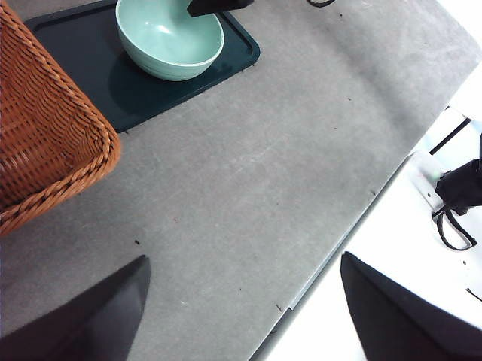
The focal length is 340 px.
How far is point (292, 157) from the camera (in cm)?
44.9
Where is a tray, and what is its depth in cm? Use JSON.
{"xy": [121, 83], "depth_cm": 39.6}
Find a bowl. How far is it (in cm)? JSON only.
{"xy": [169, 37], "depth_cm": 44.6}
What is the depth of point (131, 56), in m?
0.38
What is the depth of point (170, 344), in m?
0.31
